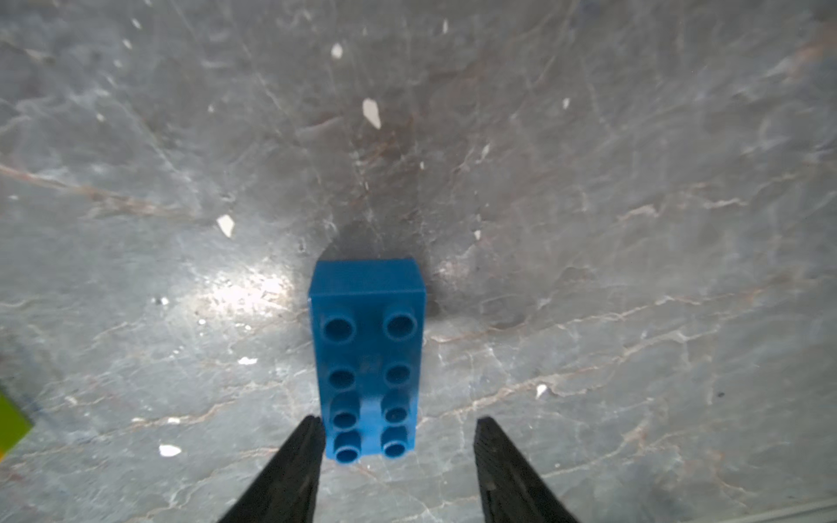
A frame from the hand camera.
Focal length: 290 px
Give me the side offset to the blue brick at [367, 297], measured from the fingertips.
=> 0.010 m left.
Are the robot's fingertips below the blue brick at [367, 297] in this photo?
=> Yes.
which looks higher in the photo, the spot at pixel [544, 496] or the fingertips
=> The fingertips.
